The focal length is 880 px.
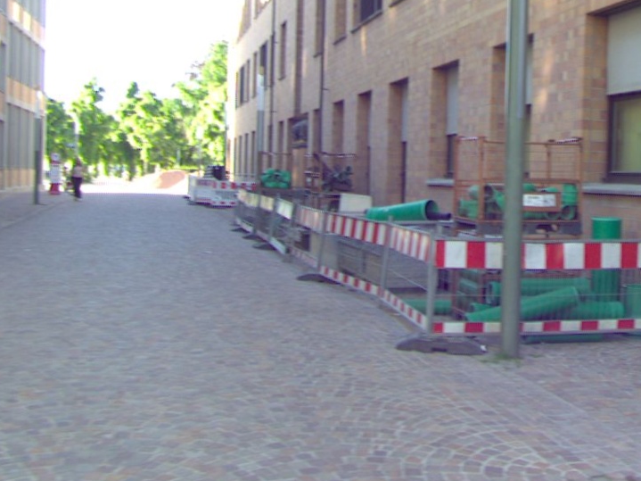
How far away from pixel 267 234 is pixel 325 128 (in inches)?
323

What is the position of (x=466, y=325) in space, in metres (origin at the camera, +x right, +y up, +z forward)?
(1.38, -0.76, 8.25)

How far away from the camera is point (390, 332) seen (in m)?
8.71

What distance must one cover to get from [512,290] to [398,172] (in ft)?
38.9

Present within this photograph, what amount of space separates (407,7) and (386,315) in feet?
32.9

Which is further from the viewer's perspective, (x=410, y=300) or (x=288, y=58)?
(x=288, y=58)

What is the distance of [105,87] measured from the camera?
264 feet

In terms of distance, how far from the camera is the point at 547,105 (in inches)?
458

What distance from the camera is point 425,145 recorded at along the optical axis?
16957 mm

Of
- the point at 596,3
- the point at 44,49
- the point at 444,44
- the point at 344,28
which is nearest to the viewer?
the point at 596,3

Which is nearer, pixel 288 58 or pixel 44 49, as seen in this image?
pixel 288 58

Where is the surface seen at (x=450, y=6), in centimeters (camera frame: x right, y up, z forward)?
(235, 402, 1552)

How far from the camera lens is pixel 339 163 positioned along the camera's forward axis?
20.2 meters

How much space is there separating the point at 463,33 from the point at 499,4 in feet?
5.62

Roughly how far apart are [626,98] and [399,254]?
3467 millimetres

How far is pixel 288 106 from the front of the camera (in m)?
33.5

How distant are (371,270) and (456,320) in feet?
14.2

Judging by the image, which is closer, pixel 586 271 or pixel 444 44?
pixel 586 271

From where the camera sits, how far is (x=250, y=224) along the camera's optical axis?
21667mm

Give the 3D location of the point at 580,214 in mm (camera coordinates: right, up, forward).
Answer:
(2804, 261, 9301)

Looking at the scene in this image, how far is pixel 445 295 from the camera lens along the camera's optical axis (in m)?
10.2

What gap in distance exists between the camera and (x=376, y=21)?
67.7ft

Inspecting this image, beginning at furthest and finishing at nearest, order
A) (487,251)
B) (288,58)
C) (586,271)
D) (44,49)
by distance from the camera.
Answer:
(44,49) > (288,58) > (586,271) > (487,251)
